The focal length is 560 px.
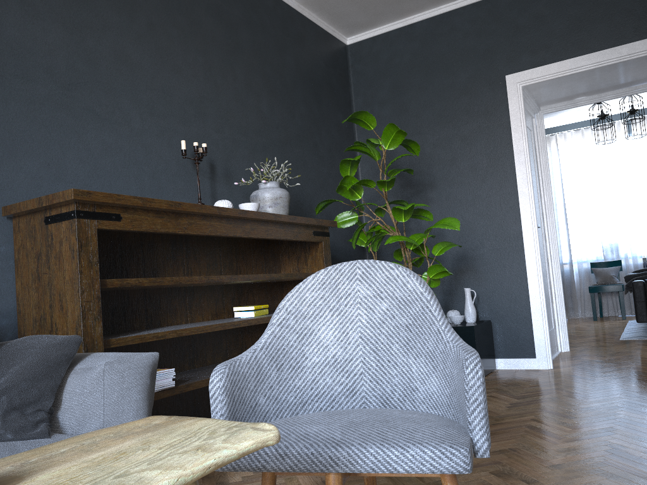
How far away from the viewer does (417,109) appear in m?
4.78

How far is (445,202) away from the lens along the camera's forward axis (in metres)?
4.64

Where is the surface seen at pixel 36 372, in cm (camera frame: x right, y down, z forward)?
(-77, 33, 151)

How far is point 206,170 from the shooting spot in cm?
332

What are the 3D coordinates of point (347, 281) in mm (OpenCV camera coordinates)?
(69, 87, 1590)

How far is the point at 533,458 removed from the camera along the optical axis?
2.21m

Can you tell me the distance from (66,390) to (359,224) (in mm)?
2747

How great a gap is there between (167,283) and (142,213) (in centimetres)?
33

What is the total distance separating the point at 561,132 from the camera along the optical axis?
8.43m

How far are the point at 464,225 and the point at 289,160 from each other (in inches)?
60.5

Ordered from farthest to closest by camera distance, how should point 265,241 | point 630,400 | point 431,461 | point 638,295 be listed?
point 638,295
point 265,241
point 630,400
point 431,461

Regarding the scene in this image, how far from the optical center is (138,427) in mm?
866

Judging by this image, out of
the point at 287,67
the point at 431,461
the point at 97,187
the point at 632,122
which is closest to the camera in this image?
the point at 431,461

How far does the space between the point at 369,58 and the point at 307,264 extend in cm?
232

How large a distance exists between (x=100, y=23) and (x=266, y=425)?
260 cm

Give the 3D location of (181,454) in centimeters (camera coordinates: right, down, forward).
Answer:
(-18, 25, 70)

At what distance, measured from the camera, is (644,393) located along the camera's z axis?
3.15 metres

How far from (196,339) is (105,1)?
1.79 m

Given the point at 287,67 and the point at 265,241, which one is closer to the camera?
the point at 265,241

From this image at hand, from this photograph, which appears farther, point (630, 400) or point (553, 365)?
point (553, 365)

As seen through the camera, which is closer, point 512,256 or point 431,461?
point 431,461

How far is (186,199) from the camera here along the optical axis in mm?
3150

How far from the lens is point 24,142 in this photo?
236 centimetres
